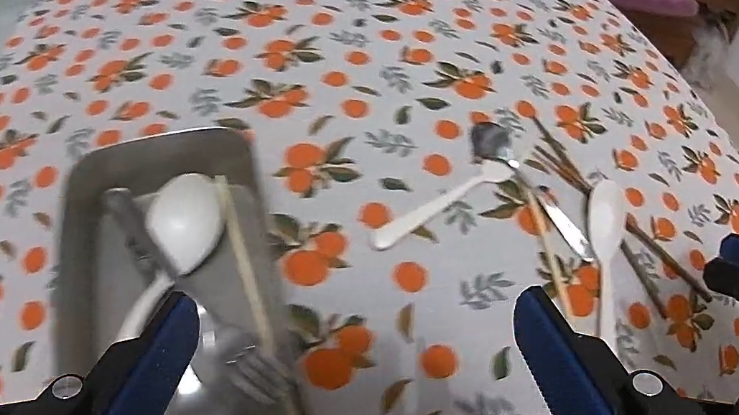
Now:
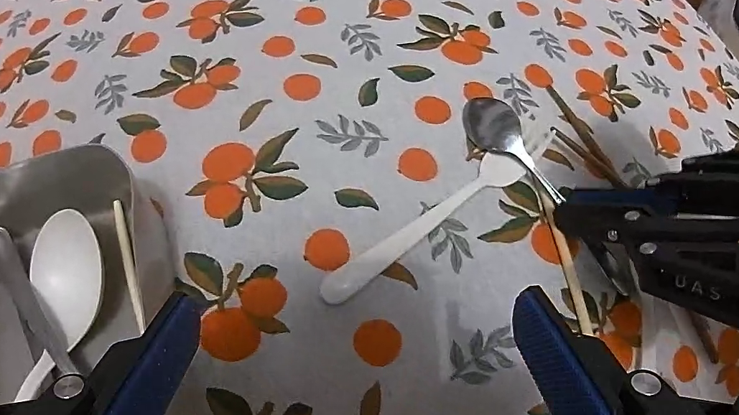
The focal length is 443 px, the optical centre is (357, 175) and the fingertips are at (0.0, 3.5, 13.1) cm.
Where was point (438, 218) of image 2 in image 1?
[450, 200]
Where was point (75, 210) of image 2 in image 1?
[198, 174]
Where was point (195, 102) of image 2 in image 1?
[275, 113]
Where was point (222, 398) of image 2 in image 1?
[300, 311]
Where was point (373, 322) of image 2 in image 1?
[407, 263]
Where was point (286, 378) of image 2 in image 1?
[346, 297]
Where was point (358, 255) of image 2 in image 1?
[396, 220]
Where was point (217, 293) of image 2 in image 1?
[298, 240]
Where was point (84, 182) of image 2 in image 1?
[205, 155]
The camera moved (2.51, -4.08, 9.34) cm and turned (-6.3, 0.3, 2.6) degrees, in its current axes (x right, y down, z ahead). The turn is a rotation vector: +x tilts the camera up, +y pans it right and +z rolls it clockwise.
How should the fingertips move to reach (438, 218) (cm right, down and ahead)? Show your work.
In image 1: (450, 200)
Lens distortion: small
Without the rotation = (450, 200) rotated by (6.3, -0.3, -2.6) degrees = (448, 147)
Disparity in y = 147 - 218 = -71 px
Pixels from centre = 147 - 175 = -28 px
Depth = (focal length × move down - pixels from centre × move ahead) / disparity = (443 × (-4.08) - (-28) × 9.34) / (-71) = (-1807.44 - (-261.52)) / (-71) = -1545.92 / (-71) = 21.8 cm
Right of the camera = (x - centre x) × depth / focal length = (438 - 357) × 21.8 / 443 = 4.0 cm
Down from the camera = (y - centre y) × depth / focal length = (218 - 175) × 21.8 / 443 = 2.1 cm
From the fingertips = (right, down, depth) - fingertips = (4.0, 2.1, 21.8) - (0.0, 3.5, 13.1) = (4.0, -1.4, 8.7) cm
Between the fingers? no
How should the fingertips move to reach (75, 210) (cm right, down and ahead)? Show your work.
In image 1: (198, 174)
Lens distortion: too large to triangulate
Depth by eye ≈ 18.4 cm
Right of the camera ≈ -13.8 cm
Down from the camera ≈ 1.7 cm
From the fingertips = (right, down, depth) - fingertips = (-13.8, 1.7, 18.4) - (0.0, 3.5, 13.1) = (-13.8, -1.8, 5.3) cm
Between the fingers? no
